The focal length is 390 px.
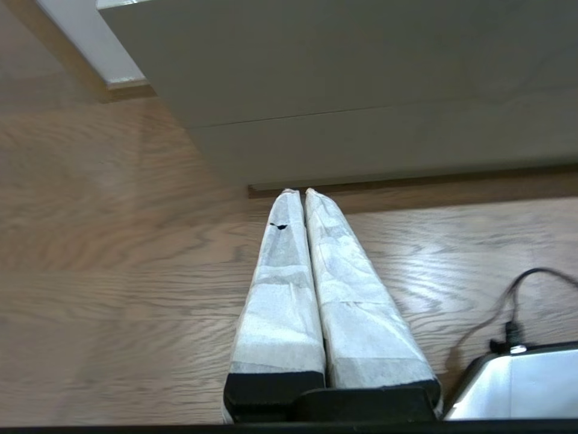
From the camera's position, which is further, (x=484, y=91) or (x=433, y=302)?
(x=433, y=302)

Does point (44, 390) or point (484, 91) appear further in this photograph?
point (44, 390)

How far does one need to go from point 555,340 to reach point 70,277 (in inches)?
43.44

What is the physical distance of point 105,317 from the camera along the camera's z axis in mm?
927

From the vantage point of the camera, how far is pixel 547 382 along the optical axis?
0.56m

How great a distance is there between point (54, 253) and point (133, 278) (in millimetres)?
244

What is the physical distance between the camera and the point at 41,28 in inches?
34.98

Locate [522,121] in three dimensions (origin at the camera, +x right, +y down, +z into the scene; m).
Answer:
(0.394, -0.161, 0.684)

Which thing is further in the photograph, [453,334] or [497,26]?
[453,334]

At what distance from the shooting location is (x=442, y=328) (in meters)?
0.83

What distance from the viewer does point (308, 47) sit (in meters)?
0.49

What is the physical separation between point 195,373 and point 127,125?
0.71 meters

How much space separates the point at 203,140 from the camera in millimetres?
693

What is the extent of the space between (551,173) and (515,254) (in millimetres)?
213

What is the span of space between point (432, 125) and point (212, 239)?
1.825 ft

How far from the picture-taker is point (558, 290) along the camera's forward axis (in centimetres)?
83.3

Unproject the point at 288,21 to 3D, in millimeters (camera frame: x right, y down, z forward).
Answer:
(-1, -222, 450)

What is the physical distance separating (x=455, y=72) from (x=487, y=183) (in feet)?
1.48

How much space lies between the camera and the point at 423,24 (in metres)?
0.47

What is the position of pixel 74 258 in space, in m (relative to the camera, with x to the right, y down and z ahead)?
(-0.557, 0.109, 0.988)

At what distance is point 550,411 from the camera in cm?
52.8

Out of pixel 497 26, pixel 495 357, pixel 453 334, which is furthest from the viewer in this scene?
pixel 453 334

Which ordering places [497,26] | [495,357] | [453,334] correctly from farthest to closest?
[453,334], [495,357], [497,26]
